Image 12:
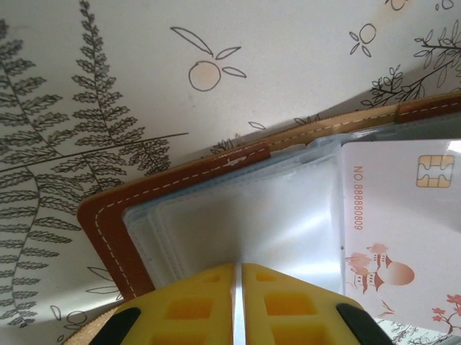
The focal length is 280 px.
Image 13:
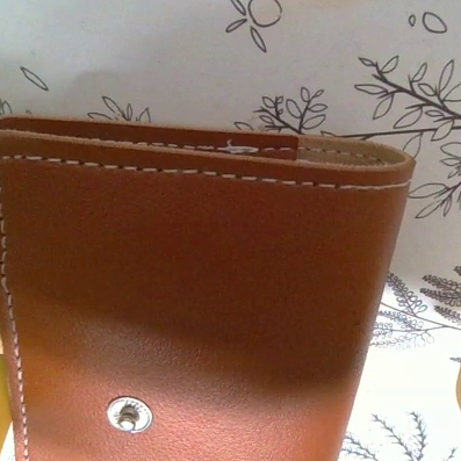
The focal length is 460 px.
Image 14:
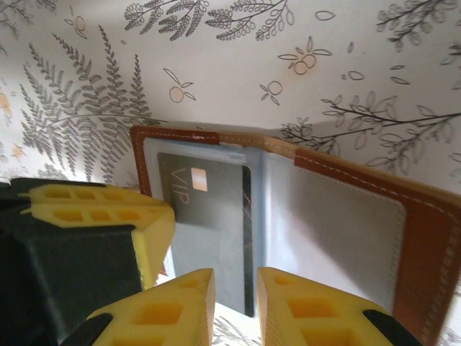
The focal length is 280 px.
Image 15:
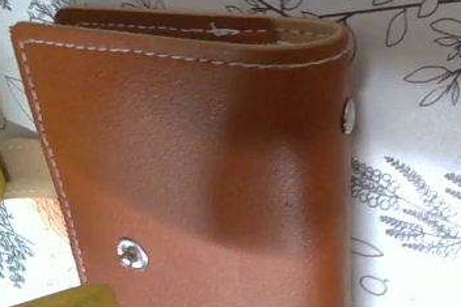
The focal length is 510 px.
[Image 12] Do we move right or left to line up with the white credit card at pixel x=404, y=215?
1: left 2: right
2
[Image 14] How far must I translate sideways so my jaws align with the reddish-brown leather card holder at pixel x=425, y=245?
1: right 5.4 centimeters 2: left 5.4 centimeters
1
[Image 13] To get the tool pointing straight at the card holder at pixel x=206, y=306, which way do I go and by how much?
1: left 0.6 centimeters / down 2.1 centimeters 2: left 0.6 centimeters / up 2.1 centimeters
2
